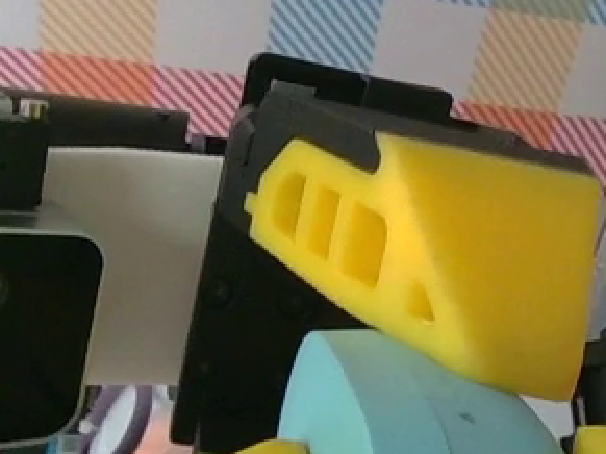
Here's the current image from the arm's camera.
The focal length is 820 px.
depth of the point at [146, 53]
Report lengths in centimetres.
67.4 centimeters
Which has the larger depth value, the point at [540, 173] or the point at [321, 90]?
the point at [321, 90]
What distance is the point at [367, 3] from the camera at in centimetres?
64.8 centimeters
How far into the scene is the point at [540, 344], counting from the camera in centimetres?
9.6 centimeters
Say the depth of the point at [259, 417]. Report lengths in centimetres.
17.5 centimeters
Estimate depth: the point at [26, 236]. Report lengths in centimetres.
15.3 centimeters
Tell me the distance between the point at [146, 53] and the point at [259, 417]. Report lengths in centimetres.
54.3 centimeters
